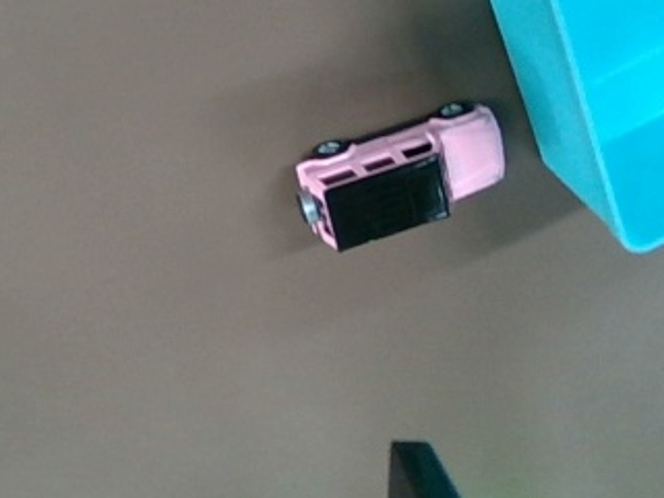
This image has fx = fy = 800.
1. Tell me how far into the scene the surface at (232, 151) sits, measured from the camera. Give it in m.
That's 0.487 m.
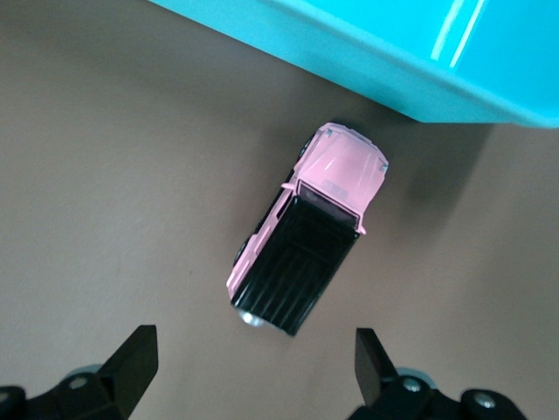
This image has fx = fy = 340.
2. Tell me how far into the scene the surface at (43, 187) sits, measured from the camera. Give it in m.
That's 0.226 m.
